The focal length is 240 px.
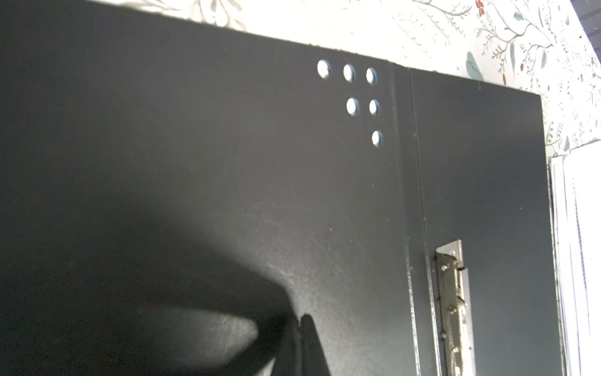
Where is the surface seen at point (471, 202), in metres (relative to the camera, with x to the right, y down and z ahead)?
(0.120, 0.010, 0.174)

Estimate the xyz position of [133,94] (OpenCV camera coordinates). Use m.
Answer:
(-0.049, -0.026, 0.072)

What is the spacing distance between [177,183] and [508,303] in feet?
0.837

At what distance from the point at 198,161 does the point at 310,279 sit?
0.201 feet

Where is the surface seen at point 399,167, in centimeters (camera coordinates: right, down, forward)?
(5.3, -1.0, 13.3)

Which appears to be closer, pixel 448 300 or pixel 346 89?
pixel 346 89

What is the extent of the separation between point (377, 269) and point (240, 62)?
106 millimetres

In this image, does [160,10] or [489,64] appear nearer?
[160,10]

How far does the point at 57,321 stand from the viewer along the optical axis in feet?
0.202

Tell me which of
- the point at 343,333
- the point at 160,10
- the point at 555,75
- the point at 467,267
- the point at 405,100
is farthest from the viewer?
the point at 555,75

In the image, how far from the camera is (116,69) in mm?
70

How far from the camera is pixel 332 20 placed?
117 mm

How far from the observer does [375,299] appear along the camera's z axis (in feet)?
0.396

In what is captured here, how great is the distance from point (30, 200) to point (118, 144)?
0.023 metres

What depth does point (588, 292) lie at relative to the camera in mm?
354

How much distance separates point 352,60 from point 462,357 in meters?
0.175

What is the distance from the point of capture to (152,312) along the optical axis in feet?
0.237

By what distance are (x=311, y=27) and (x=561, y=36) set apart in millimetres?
425

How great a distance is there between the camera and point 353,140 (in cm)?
11.6

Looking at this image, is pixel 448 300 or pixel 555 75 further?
pixel 555 75

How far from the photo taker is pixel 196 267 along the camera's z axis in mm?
79

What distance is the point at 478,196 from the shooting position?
0.587 feet

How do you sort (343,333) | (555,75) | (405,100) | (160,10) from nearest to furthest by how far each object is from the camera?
1. (160,10)
2. (343,333)
3. (405,100)
4. (555,75)
